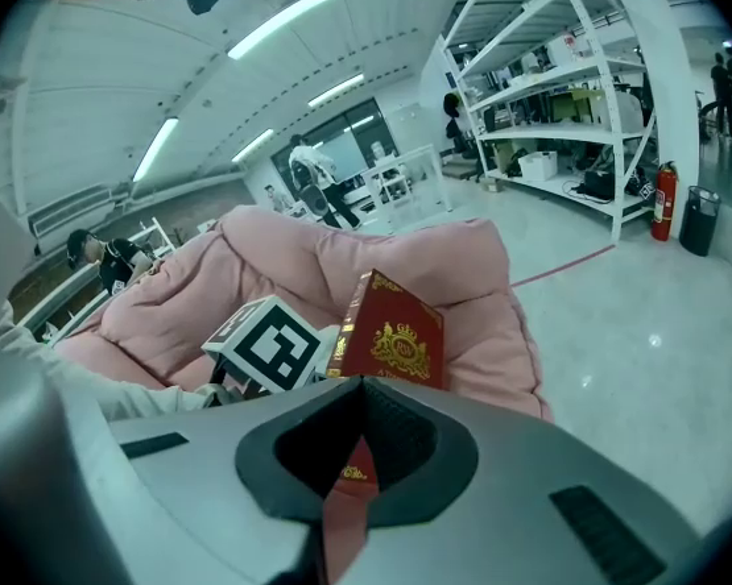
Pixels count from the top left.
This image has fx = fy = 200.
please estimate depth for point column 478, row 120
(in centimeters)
157.5 cm
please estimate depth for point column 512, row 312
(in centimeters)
31.0 cm
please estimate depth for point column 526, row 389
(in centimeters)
23.3 cm
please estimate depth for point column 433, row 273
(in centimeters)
36.3 cm
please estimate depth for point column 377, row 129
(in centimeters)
358.3 cm
